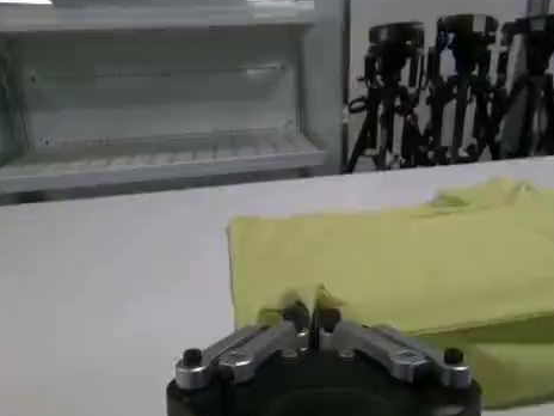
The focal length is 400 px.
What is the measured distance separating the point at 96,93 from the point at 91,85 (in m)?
0.028

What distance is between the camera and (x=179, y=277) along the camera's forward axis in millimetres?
377

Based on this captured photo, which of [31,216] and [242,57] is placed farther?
[242,57]

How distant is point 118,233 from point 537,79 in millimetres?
1417

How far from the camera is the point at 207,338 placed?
291 mm

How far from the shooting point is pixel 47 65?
124.5cm

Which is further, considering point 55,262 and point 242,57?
point 242,57

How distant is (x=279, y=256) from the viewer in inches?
15.73

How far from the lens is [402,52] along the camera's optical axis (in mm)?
1112

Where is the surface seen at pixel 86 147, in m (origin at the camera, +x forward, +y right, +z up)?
(1.259, -0.601, 0.190)

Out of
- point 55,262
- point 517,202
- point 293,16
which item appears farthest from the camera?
point 293,16

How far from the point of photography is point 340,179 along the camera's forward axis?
64.4 centimetres

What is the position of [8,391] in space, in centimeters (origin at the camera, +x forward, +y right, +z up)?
(25.2, -17.2, -11.8)

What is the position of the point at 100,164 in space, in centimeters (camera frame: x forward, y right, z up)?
(107.4, -47.4, 11.7)

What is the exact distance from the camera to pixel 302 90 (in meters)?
1.308

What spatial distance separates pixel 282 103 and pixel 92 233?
103.2 cm

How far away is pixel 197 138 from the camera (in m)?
1.322

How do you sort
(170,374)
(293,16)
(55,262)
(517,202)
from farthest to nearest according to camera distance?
(293,16) > (517,202) > (55,262) > (170,374)

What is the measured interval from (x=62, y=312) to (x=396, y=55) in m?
1.103

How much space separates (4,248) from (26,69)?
3.362 ft

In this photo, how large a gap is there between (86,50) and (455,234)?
1.263 meters

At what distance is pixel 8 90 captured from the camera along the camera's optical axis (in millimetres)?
1233

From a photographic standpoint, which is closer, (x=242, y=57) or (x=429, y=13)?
(x=242, y=57)
